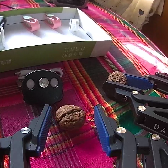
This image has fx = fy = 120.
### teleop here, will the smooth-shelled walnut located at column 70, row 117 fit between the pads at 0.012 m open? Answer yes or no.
no

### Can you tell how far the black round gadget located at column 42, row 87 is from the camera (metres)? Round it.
In this image, the depth of the black round gadget located at column 42, row 87 is roughly 0.12 m.

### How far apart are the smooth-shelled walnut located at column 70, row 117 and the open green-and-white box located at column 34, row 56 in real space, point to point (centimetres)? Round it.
The straight-line distance between the smooth-shelled walnut located at column 70, row 117 and the open green-and-white box located at column 34, row 56 is 9 cm.

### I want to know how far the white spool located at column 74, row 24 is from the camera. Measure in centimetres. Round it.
The camera is separated from the white spool located at column 74, row 24 by 22 cm.

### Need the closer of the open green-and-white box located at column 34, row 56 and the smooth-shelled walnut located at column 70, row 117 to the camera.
In the depth comparison of the open green-and-white box located at column 34, row 56 and the smooth-shelled walnut located at column 70, row 117, the closer one is the smooth-shelled walnut.

